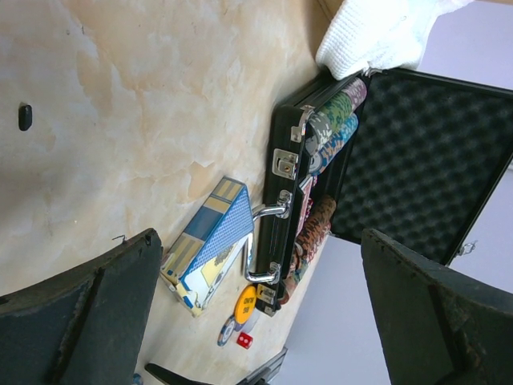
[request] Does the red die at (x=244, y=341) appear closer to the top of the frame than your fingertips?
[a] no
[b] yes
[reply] [a]
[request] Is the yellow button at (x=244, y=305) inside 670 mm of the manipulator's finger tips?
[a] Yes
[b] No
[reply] [a]
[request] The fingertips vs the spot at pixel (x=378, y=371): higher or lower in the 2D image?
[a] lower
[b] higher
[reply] [b]
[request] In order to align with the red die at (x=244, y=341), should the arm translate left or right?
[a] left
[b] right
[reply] [a]
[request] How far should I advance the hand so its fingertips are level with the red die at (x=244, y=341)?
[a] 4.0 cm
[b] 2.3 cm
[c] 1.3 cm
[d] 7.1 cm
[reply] [d]
